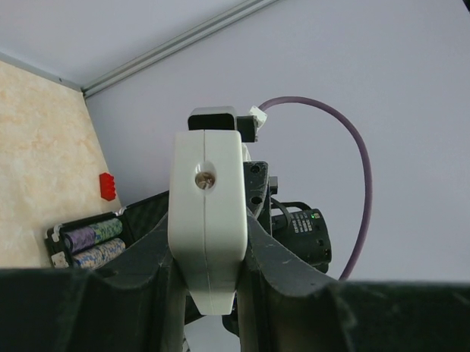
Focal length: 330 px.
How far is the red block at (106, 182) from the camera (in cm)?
81.3
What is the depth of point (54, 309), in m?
0.032
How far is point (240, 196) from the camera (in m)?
0.085
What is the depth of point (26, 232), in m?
0.537
